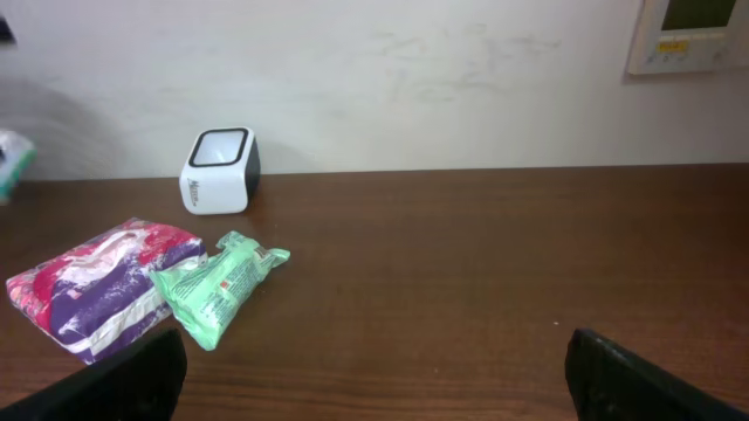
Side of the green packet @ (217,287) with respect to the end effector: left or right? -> left
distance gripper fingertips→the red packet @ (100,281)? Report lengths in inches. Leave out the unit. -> 12.5
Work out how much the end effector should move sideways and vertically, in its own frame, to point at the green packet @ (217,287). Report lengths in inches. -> 5.2 to the left, 4.8 down
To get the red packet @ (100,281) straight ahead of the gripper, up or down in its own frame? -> down
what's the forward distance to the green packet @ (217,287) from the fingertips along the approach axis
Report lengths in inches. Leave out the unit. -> 7.6
